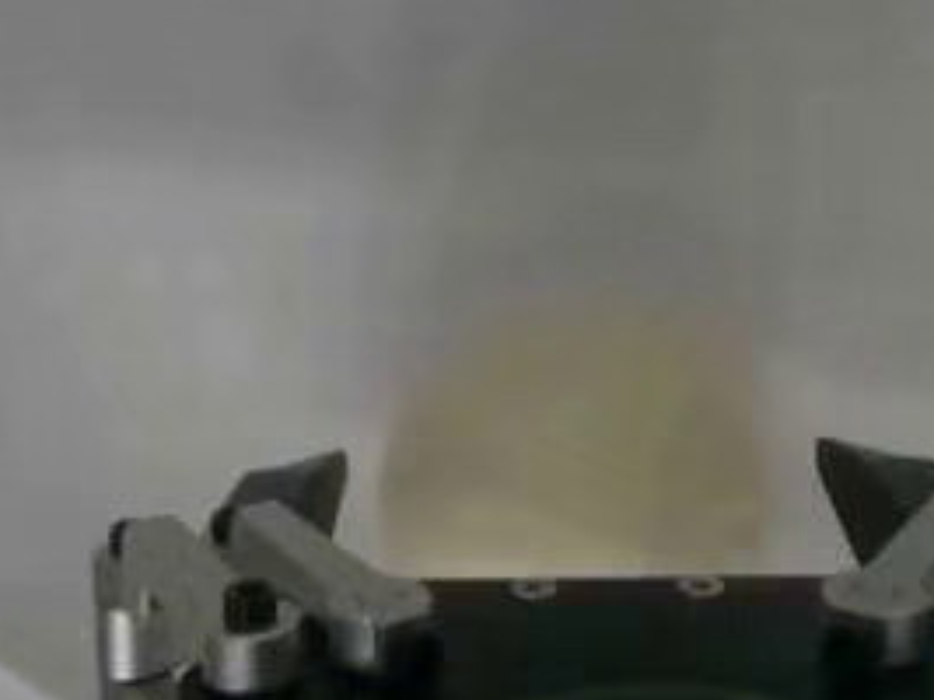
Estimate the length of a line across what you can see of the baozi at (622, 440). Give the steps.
Real size ≈ 8.2 cm
Edge pixels: (387, 450), (758, 435)
Size in the image = √((758 - 387)² + (450 - 435)²) = 371 px
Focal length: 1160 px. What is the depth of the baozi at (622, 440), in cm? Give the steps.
Distance from the camera = focal length × real size / size in the image = 1160 × 8.2 / 371 = 25.6 cm
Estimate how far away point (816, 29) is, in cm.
25.1
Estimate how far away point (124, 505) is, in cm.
23.8
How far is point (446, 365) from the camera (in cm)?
24.7
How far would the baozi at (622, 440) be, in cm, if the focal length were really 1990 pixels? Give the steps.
Distance from the camera = focal length × real size / size in the image = 1990 × 8.2 / 371 = 44.0 cm
